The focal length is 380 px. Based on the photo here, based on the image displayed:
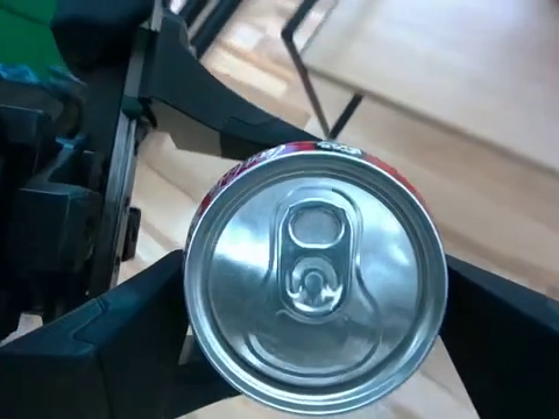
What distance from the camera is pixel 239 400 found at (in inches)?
15.54

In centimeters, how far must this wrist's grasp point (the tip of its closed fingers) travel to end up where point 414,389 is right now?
30.3

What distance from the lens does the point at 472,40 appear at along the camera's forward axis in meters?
0.273

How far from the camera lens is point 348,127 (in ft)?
1.465

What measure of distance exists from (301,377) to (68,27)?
0.389 ft

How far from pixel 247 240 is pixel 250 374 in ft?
0.090

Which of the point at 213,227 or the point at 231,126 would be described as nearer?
the point at 213,227

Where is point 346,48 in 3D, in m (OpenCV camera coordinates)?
(0.054, -0.130, 0.306)

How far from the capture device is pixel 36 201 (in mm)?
97

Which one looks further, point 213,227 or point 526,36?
point 526,36

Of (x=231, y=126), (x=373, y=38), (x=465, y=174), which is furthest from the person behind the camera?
(x=465, y=174)

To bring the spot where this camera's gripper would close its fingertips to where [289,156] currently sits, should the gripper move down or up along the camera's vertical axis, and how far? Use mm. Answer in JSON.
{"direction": "up", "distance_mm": 29}

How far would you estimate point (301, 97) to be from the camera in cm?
47.9

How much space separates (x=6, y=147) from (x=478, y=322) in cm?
12.1

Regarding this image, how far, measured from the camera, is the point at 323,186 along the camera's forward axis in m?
0.080

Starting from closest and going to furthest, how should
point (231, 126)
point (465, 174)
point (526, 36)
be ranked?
point (231, 126), point (526, 36), point (465, 174)

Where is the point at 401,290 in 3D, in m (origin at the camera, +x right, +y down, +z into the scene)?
(0.026, 0.017, 0.080)

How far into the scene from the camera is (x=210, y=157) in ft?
1.642

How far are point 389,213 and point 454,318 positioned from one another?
0.033 m

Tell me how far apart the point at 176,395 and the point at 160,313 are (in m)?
0.047

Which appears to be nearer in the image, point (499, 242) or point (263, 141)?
point (263, 141)

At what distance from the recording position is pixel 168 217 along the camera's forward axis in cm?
49.5

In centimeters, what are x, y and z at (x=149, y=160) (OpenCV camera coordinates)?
(-18.1, -6.9, 53.3)

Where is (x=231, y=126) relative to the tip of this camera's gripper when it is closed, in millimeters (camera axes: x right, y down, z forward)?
(-28, -46, 18)

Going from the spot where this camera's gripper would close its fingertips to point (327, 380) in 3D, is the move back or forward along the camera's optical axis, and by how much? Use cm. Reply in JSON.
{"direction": "back", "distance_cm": 2.9}

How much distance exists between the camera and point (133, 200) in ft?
1.712

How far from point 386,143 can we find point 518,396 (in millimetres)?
379
